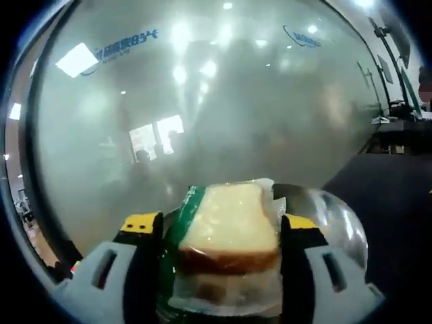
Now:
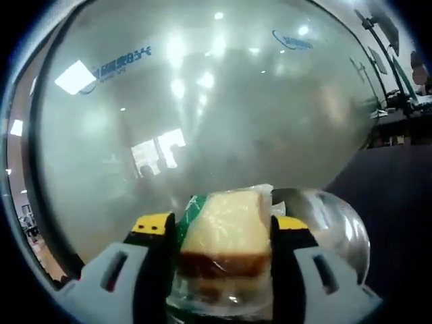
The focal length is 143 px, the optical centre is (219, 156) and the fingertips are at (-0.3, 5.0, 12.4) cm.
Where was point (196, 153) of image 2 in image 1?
[193, 141]
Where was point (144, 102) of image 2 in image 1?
[145, 86]
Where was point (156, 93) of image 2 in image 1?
[158, 78]
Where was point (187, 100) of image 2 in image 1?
[189, 87]
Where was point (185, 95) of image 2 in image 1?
[187, 82]
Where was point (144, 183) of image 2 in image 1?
[139, 168]
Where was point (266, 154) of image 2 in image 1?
[265, 148]
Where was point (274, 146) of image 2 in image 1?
[273, 141]
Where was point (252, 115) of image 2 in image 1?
[252, 108]
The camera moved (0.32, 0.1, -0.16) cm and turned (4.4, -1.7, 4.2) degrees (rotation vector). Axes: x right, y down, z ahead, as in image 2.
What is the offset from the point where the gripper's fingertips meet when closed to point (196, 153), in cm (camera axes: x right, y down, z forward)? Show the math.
Same point in image 1: (193, 141)
Lens distortion: small
Corrected for the turn = (193, 141) rotated by (-4.4, 1.7, -4.2) degrees = (197, 154)
Disparity in x = 197 - 196 = 1 px, too small to triangulate
Depth by eye ≈ 27.6 cm
Right of the camera ≈ -4.6 cm
Down from the camera ≈ -0.6 cm
From the fingertips = (right, down, depth) - fingertips = (-4.6, -0.6, 27.6) - (-0.3, 5.0, 12.4) = (-4.3, -5.6, 15.2) cm
Would closing now pinch that exact spot? no
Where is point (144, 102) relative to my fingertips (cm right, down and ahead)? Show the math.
Same point in image 1: (145, 86)
Lens distortion: too large to triangulate
Depth by eye ≈ 25.2 cm
Right of the camera ≈ -15.6 cm
Down from the camera ≈ -11.3 cm
From the fingertips = (right, down, depth) - fingertips = (-15.6, -11.3, 25.2) - (-0.3, 5.0, 12.4) = (-15.3, -16.3, 12.8) cm
Would closing now pinch that exact spot? no
